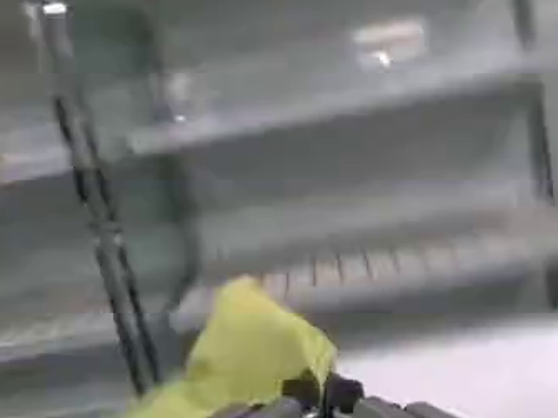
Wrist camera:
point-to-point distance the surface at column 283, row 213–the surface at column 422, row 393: 922 millimeters
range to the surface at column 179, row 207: 1411 millimeters
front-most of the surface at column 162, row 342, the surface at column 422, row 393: the surface at column 422, row 393
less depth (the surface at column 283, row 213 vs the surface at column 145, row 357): the surface at column 145, row 357
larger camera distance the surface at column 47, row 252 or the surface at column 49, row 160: the surface at column 47, row 252
